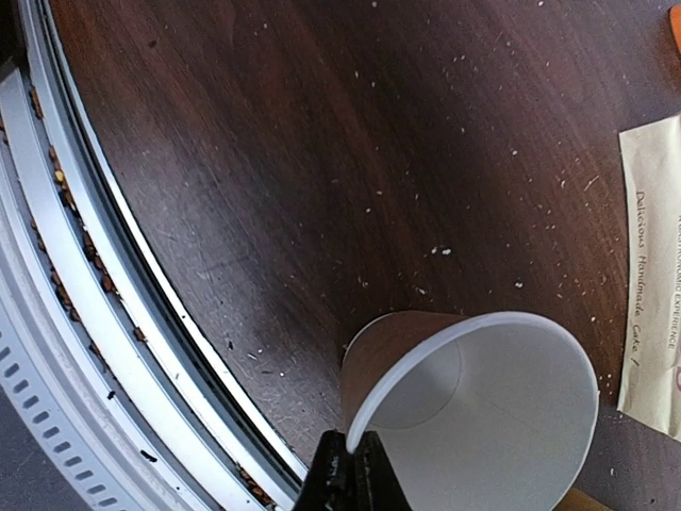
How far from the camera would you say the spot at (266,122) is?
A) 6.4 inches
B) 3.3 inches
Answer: A
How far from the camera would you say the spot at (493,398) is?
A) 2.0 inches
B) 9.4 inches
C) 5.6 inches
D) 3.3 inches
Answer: C
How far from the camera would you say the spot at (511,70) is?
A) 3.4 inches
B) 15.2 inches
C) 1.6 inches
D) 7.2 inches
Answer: D
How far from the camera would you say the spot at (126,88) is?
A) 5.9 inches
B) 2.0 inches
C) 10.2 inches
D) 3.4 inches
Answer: A
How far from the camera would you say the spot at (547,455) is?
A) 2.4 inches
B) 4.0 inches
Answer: B
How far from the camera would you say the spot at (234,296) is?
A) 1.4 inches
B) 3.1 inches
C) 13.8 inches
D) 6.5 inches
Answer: D
